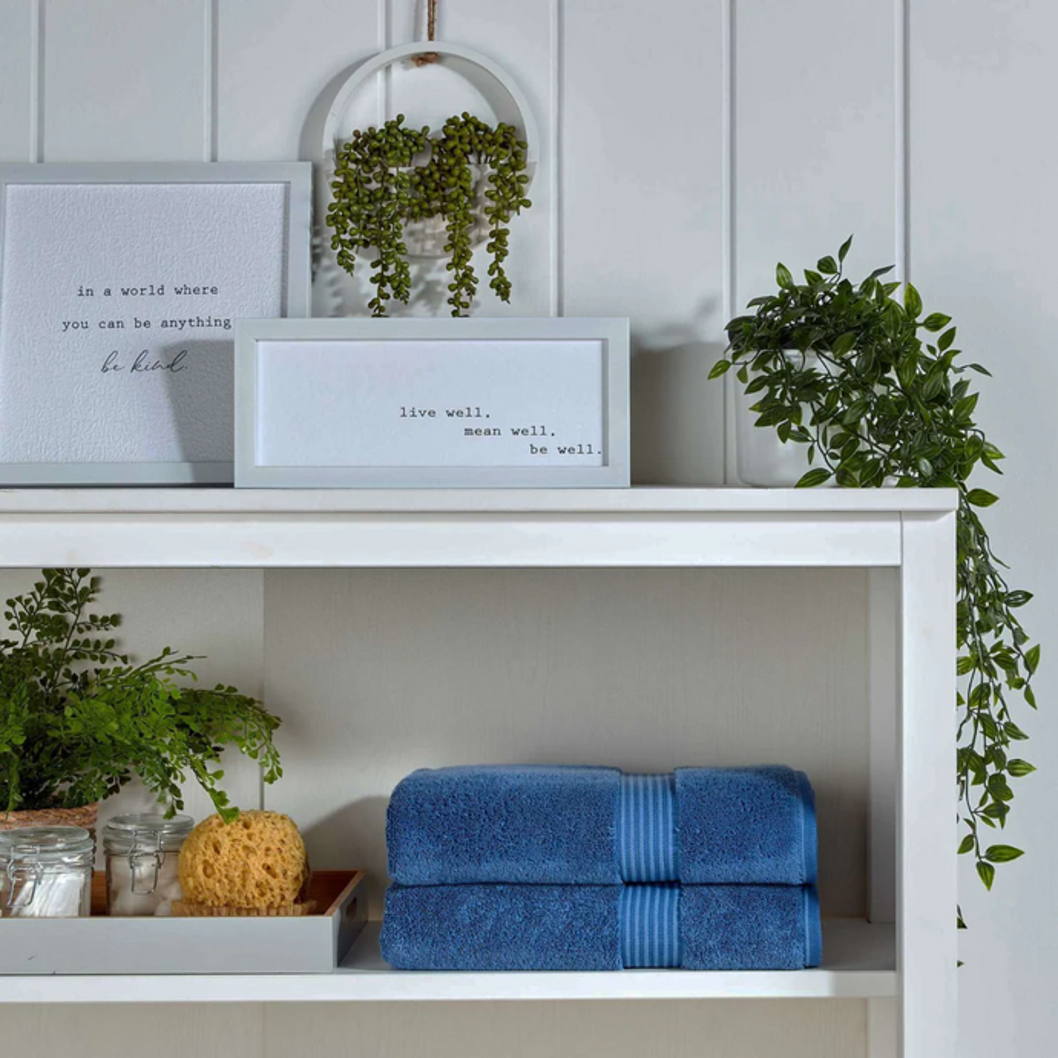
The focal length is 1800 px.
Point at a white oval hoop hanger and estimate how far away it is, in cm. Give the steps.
Pixel: (479, 80)
Edge pixels: (394, 48), (486, 236)
Size in the image = √((486 - 394)² + (236 - 48)²) = 209 px
Real size ≈ 18.3 cm
Distance = focal length × real size / size in the image = 1800 × 18.3 / 209 = 157.6 cm
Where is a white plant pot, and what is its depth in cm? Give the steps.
Pixel: (767, 445)
Edge pixels: (736, 379), (778, 488)
Size in the image = √((778 - 736)² + (488 - 379)²) = 117 px
Real size ≈ 9.6 cm
Distance = focal length × real size / size in the image = 1800 × 9.6 / 117 = 147.7 cm
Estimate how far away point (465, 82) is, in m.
1.590
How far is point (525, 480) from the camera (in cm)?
139.8
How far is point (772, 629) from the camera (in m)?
1.608
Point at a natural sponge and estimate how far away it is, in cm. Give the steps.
Pixel: (244, 862)
Edge pixels: (180, 868), (307, 857)
Size in the image = √((307 - 180)² + (868 - 857)²) = 127 px
Real size ≈ 10.1 cm
Distance = focal length × real size / size in the image = 1800 × 10.1 / 127 = 143.1 cm
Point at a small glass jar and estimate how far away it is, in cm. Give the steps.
Pixel: (143, 862)
Edge pixels: (132, 914), (154, 813)
Size in the image = √((154 - 132)² + (914 - 813)²) = 103 px
Real size ≈ 8.4 cm
Distance = focal length × real size / size in the image = 1800 × 8.4 / 103 = 146.8 cm
